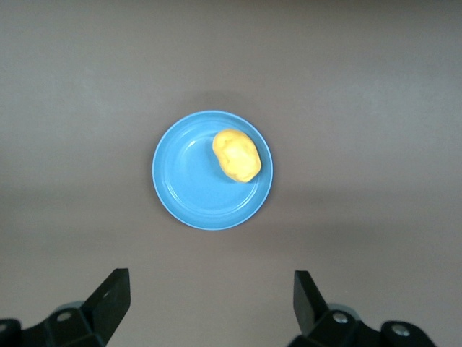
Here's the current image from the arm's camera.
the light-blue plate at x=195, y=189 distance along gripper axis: 0.31 m
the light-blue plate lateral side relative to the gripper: left
